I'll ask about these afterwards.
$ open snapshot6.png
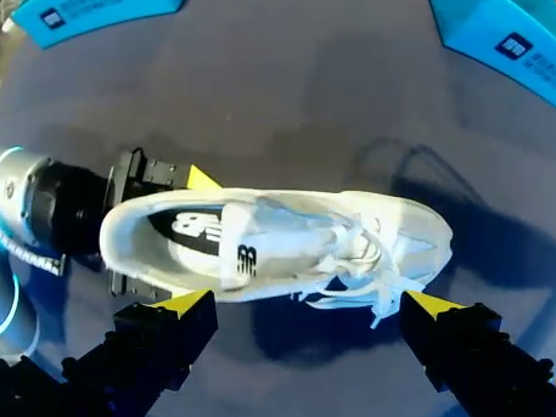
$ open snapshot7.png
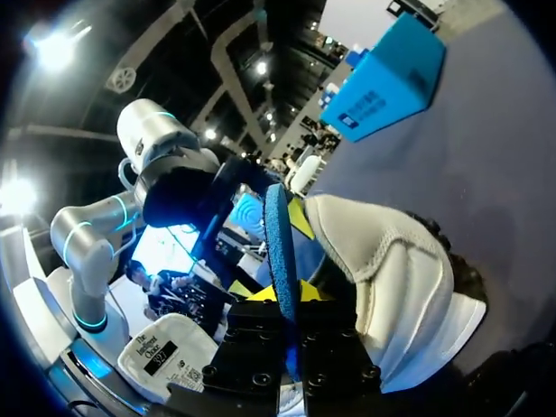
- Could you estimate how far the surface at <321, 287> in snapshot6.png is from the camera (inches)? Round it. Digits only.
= 6
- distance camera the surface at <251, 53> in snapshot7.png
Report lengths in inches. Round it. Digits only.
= 191
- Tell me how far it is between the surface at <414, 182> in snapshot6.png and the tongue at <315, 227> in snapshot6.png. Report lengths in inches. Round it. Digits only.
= 7
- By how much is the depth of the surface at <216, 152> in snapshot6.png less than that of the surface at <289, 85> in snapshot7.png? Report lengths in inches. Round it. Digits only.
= 236
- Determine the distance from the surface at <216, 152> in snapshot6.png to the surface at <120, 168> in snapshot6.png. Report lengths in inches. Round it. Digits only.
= 4
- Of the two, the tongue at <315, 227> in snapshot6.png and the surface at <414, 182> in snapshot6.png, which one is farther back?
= surface at <414, 182> in snapshot6.png
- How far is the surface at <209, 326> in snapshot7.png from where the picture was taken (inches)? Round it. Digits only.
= 50
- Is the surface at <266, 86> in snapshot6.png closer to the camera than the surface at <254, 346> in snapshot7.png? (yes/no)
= no
